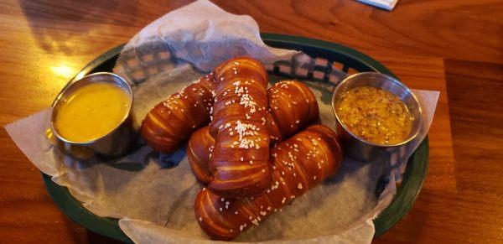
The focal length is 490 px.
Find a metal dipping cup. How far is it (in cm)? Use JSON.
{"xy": [383, 83], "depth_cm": 39.2}
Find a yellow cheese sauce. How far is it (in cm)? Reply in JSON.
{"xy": [91, 111], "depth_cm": 38.8}
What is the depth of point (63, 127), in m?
0.38
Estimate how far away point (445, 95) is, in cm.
42.1
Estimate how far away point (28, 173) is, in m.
0.39
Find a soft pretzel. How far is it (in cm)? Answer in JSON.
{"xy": [240, 129], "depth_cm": 33.5}
